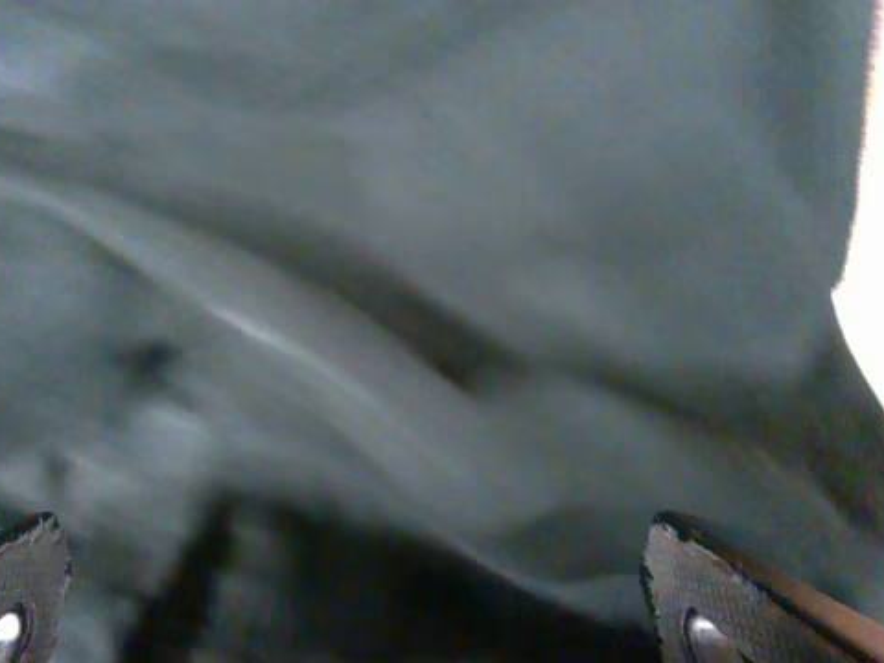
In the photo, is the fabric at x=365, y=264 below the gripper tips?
No

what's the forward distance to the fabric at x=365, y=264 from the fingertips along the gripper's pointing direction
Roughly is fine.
Approx. 8cm

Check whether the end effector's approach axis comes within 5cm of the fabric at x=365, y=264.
Yes

